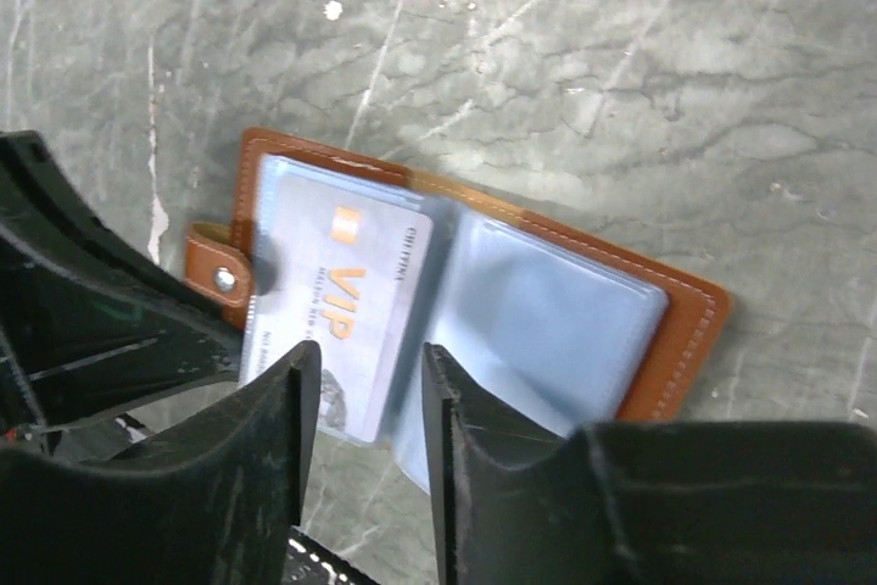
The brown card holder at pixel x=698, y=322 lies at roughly 13.2 centimetres from the camera.
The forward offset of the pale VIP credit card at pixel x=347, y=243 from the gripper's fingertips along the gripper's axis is 4.1 centimetres.
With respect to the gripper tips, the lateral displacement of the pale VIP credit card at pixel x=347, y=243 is 0.9 centimetres left.
